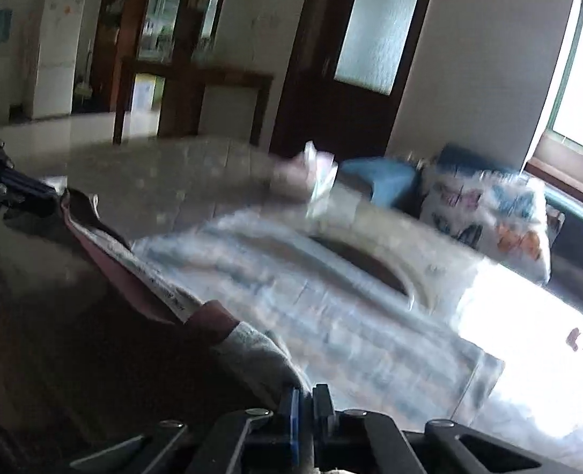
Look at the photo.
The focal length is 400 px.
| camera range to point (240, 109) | 9.5 ft |
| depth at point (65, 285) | 1.2 ft |
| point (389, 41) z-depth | 8.0 ft |
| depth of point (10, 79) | 10.8 ft |
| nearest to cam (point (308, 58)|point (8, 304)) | point (8, 304) |
